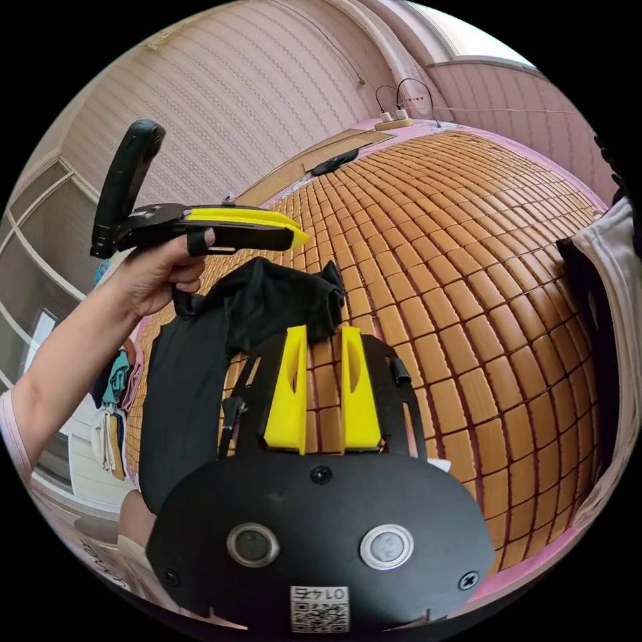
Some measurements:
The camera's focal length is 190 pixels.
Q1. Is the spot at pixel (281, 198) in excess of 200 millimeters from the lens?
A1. yes

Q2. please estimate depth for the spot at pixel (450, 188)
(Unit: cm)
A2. roughly 20.0 centimeters

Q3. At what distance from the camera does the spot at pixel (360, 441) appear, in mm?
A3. roughly 57 millimeters

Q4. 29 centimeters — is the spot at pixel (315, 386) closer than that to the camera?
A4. yes

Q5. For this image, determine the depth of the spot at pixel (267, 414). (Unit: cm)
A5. roughly 6.6 centimeters

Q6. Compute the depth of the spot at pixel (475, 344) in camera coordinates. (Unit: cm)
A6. roughly 11.6 centimeters

